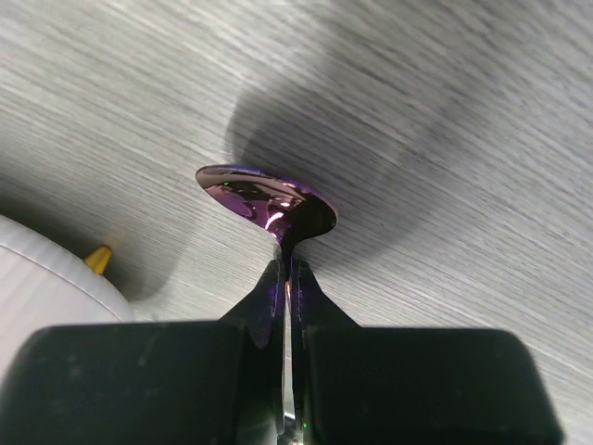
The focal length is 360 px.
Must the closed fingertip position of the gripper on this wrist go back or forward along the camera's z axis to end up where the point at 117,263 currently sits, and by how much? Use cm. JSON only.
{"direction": "forward", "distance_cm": 4.2}

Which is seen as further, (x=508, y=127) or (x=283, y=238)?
(x=283, y=238)

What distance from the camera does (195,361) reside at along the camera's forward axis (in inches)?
1.28

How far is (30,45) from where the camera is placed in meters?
0.095

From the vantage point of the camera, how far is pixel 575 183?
0.087 m

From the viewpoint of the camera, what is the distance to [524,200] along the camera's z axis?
3.74 inches

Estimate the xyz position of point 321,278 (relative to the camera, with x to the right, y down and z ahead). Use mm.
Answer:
(10, 24, 152)

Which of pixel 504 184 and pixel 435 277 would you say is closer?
pixel 504 184

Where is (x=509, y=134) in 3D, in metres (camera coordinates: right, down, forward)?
(0.048, -0.020, 0.082)

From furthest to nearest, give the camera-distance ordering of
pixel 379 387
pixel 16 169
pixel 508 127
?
1. pixel 16 169
2. pixel 508 127
3. pixel 379 387

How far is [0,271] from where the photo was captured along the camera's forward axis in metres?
0.137

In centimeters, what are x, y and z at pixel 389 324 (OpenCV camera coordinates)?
(4.3, 4.7, 16.9)

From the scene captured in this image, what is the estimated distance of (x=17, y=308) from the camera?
5.39 inches

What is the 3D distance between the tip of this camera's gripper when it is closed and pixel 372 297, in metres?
0.037

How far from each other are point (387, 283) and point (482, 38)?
95 millimetres

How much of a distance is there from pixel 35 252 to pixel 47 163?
1.54 inches

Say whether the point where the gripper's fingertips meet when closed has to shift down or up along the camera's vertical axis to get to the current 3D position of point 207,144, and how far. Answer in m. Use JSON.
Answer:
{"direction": "up", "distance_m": 0.041}

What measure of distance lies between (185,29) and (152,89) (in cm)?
2.2

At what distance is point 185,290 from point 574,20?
0.187m

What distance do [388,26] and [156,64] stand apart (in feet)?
0.186

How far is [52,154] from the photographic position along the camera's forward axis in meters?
0.130

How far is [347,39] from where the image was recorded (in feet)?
0.243

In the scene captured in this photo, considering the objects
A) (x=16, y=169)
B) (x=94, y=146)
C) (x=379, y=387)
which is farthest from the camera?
(x=16, y=169)

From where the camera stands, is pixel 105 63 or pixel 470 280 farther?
pixel 470 280

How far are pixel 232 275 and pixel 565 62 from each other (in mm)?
141

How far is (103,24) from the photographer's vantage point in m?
0.085

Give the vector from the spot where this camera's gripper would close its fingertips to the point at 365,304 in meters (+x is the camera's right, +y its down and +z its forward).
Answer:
(0.033, 0.018, 0.011)
